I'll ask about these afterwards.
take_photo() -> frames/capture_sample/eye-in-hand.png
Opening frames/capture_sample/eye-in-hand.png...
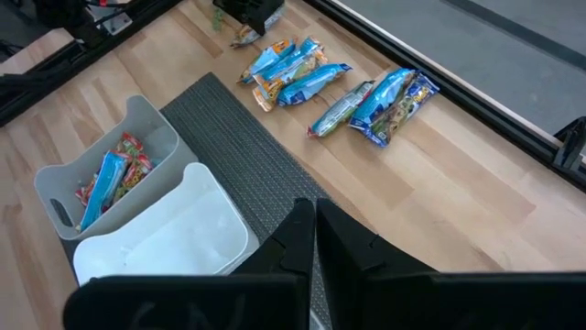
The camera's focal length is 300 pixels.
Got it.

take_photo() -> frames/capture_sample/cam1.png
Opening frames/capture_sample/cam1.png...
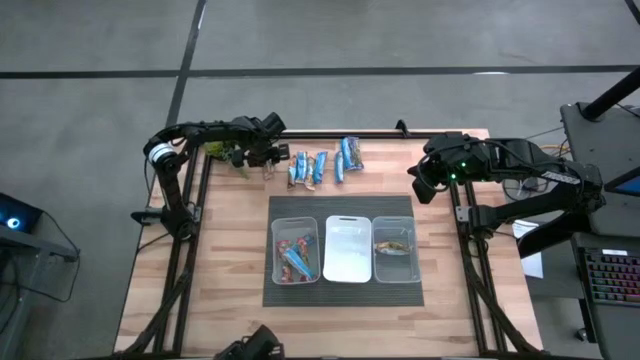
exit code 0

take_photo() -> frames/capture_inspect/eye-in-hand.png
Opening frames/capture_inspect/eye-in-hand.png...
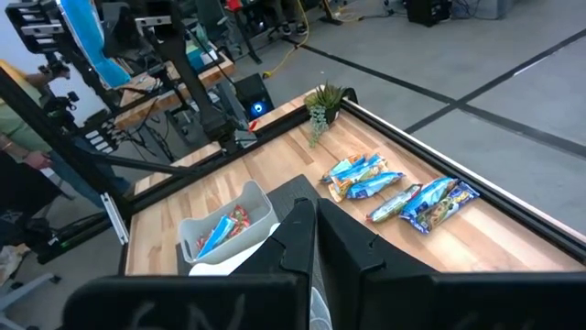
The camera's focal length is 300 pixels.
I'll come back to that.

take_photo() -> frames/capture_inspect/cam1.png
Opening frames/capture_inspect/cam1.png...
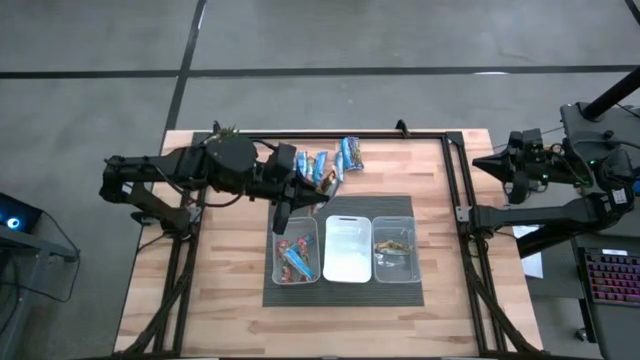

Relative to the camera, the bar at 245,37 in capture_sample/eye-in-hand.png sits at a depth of 548 mm.
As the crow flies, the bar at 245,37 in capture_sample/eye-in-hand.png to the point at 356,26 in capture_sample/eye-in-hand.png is 199 mm.
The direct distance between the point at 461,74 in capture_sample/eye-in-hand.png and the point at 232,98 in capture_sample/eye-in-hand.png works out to 1291 mm.
